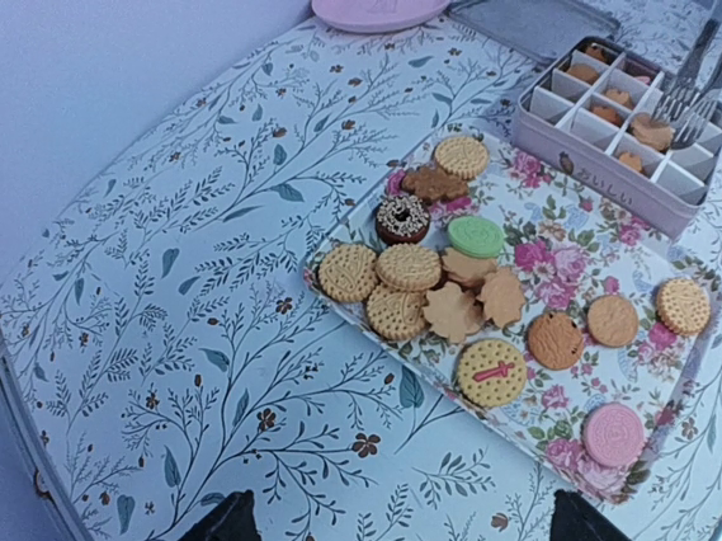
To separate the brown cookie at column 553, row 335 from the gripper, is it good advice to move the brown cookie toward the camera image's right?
yes

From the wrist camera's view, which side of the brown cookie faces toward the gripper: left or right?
left

